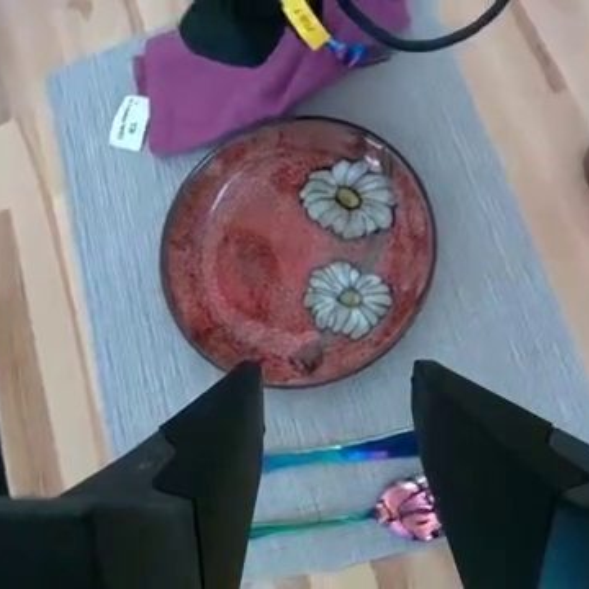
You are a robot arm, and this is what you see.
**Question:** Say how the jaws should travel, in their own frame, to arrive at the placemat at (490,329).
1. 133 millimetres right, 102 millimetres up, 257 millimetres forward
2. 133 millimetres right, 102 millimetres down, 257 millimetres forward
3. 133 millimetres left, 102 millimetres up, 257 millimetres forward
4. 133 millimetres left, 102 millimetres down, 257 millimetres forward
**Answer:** 2

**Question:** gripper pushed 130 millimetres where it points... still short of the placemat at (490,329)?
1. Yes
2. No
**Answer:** 1

